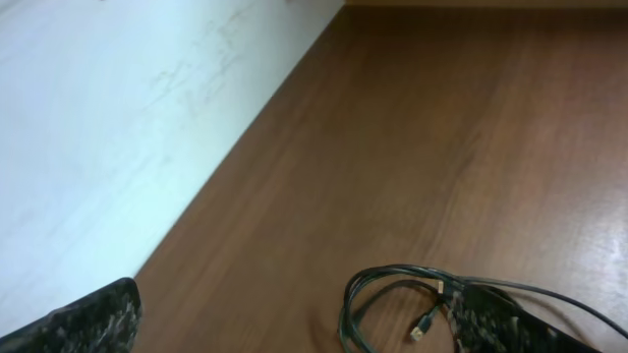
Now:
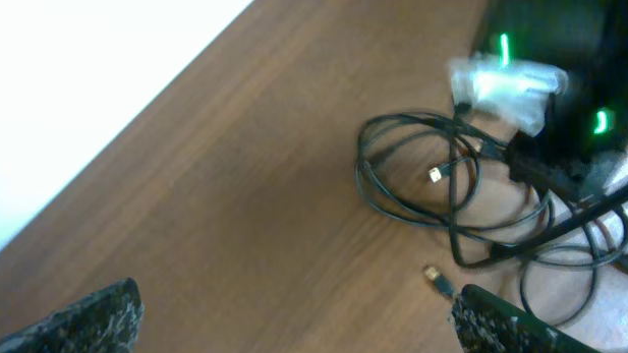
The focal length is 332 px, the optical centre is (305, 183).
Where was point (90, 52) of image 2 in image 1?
[46, 279]
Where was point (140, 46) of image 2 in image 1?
[100, 256]
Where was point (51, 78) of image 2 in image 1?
[1, 319]
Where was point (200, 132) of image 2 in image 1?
[167, 330]
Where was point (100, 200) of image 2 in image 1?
out of view
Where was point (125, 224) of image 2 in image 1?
out of view
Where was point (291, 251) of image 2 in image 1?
out of view
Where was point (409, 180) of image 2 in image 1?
[390, 341]
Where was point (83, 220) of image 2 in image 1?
out of view
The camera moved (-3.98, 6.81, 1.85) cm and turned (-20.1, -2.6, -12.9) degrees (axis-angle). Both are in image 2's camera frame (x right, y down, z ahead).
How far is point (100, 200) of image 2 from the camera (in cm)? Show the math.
Same point in image 1: out of view, so can't triangulate
Estimated depth ~ 50.3 cm
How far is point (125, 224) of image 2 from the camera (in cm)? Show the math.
Same point in image 1: out of view, so can't triangulate
Estimated depth ~ 48.1 cm
